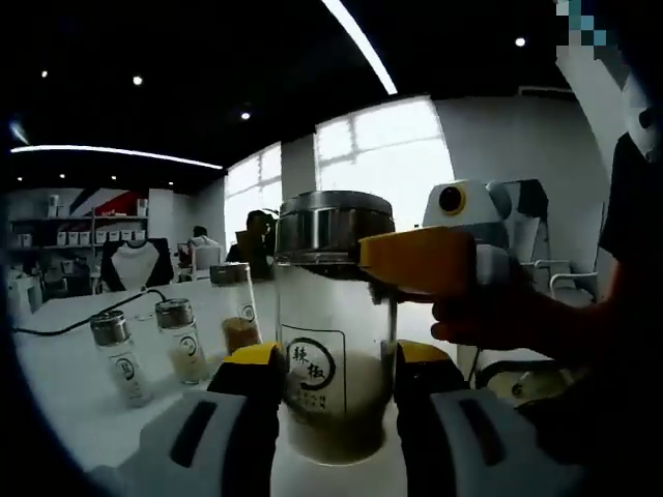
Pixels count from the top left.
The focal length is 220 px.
which is nearer, pixel (256,343) or pixel (344,398) pixel (344,398)
Which one is closer to the lens, pixel (217,225) or pixel (248,238), in this image? pixel (248,238)
Estimate depth: pixel (449,174). 205.6 centimeters
Where along the depth axis is pixel (464,245), counting from the camera? 7.5 centimeters
